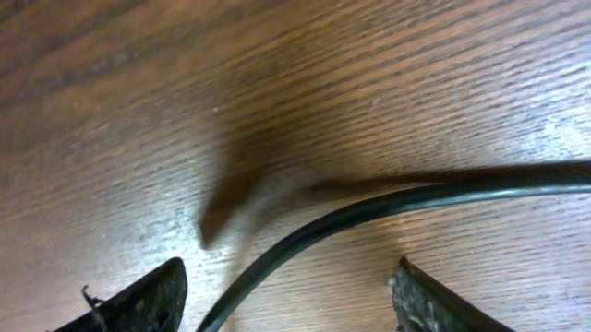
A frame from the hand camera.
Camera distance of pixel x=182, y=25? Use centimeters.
6.9 cm
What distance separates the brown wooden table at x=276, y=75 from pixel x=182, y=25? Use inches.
1.0 in
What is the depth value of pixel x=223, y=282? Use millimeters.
108 mm
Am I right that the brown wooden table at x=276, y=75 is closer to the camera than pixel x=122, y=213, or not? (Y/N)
Y
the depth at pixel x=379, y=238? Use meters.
0.090 m
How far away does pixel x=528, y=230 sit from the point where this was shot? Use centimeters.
8.2 cm
